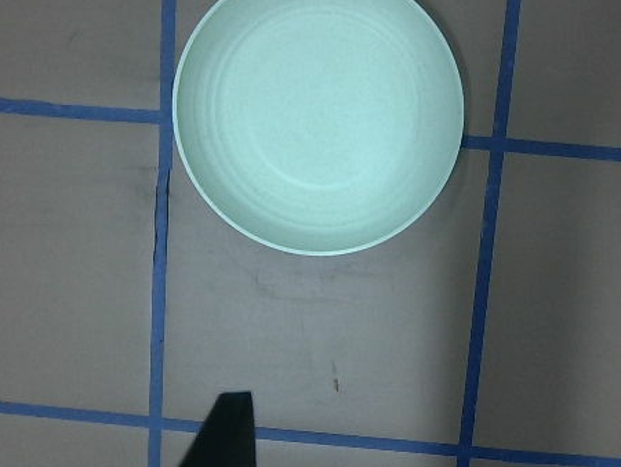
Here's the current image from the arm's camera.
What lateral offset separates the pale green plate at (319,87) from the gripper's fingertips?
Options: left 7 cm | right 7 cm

left 7 cm

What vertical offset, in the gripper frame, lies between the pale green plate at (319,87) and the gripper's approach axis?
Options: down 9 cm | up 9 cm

up 9 cm

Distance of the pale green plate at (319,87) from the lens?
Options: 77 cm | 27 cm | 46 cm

46 cm

